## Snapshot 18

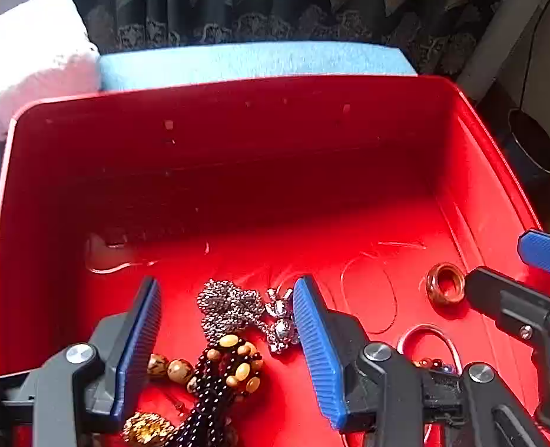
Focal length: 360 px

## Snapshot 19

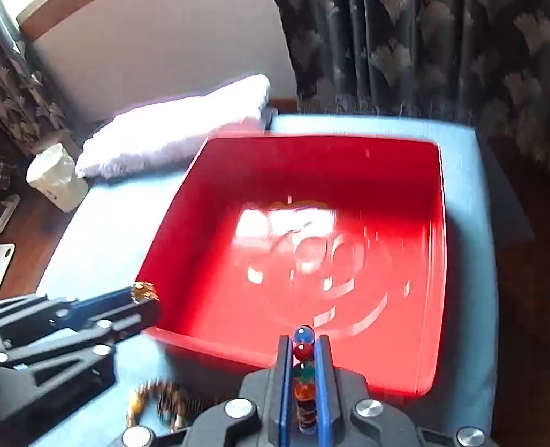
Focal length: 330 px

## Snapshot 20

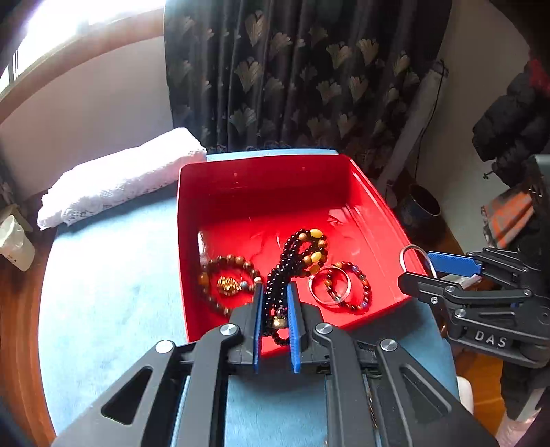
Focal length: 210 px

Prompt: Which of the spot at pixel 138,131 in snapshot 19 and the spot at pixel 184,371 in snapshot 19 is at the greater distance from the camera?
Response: the spot at pixel 138,131 in snapshot 19

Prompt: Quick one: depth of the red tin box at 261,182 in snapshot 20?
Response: 11.9 inches

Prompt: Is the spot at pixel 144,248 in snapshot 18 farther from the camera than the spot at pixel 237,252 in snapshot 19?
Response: nope

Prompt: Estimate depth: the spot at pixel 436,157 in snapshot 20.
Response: 33.4 inches

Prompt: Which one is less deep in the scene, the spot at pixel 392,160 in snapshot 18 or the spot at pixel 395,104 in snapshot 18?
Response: the spot at pixel 395,104 in snapshot 18

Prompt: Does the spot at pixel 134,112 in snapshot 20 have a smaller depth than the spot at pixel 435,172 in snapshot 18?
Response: nope

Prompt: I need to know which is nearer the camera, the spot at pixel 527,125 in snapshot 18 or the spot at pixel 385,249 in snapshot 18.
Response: the spot at pixel 385,249 in snapshot 18

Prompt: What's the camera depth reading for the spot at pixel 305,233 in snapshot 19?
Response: 13.1 inches

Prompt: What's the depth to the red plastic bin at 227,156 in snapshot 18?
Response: 8.1 inches

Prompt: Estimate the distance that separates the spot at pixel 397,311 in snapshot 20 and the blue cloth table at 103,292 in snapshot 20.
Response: 14.7 inches

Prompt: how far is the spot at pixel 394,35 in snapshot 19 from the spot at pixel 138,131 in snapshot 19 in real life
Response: 24.9 inches

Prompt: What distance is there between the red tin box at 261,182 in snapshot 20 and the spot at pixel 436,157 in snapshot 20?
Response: 43.8 inches

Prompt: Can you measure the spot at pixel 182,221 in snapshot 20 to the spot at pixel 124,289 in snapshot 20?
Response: 4.5 inches

